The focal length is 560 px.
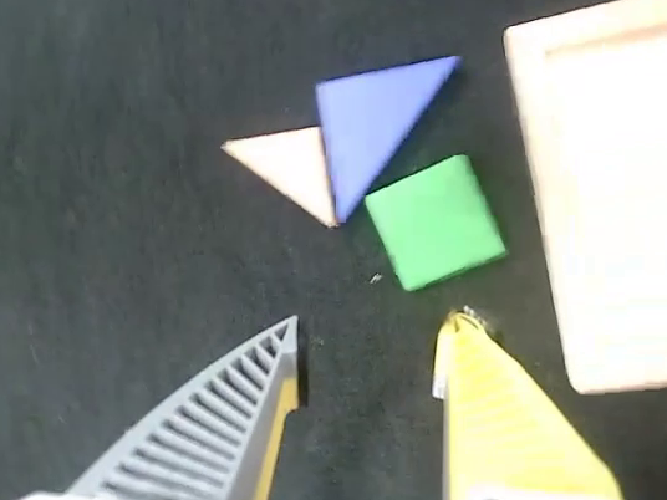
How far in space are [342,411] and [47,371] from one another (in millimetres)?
119

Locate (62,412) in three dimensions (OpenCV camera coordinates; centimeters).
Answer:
(-10.7, 6.4, 22.5)

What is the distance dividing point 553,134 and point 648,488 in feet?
0.405

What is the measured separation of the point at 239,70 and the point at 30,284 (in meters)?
0.119

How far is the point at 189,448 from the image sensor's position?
0.290 feet

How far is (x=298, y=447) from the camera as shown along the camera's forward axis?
8.27 inches

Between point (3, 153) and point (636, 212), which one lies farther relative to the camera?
point (3, 153)

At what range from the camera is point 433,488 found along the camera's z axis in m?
0.204

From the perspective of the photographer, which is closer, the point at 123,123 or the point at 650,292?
the point at 650,292

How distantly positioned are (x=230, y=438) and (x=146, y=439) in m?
0.013

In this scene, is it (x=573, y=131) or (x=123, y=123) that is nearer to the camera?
(x=573, y=131)

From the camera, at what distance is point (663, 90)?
6.95 inches

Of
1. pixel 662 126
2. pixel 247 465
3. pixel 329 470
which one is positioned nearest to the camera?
pixel 247 465

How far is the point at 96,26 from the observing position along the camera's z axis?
215 millimetres

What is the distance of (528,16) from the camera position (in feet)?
0.612

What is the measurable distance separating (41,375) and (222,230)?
0.094 metres

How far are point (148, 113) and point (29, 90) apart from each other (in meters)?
0.050

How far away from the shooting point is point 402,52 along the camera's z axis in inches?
7.74

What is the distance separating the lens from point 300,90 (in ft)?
0.669

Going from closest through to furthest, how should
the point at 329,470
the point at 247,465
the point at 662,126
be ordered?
1. the point at 247,465
2. the point at 662,126
3. the point at 329,470

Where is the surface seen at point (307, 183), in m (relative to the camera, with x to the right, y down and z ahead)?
(-0.009, -0.023, 0.196)

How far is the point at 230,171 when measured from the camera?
210mm

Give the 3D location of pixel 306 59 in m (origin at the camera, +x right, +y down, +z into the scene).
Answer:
(-0.010, -0.069, 0.203)
